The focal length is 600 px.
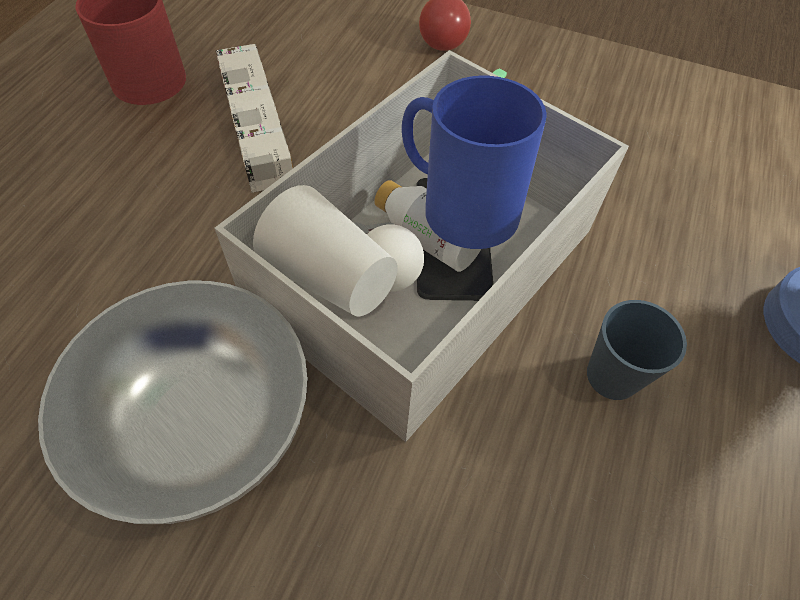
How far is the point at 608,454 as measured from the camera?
1.654 ft

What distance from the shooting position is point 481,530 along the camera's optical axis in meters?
0.469

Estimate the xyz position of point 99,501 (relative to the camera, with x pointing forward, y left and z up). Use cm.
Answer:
(42.5, 21.2, -14.2)

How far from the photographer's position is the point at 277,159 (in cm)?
62.1

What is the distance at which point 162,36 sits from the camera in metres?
0.671

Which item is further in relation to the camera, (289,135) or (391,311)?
(289,135)

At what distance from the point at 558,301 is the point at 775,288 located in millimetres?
206

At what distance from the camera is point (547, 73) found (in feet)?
2.520

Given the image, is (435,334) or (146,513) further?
(435,334)

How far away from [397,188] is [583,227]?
0.186 m

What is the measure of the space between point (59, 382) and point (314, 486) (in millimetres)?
212

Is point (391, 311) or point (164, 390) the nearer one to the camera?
point (164, 390)

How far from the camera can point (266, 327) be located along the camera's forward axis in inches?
20.12

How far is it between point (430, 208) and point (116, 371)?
30.0 centimetres

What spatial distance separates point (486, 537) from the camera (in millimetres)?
466

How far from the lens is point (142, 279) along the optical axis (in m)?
0.584

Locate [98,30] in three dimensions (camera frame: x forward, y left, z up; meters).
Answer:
(0.635, 0.318, 0.285)
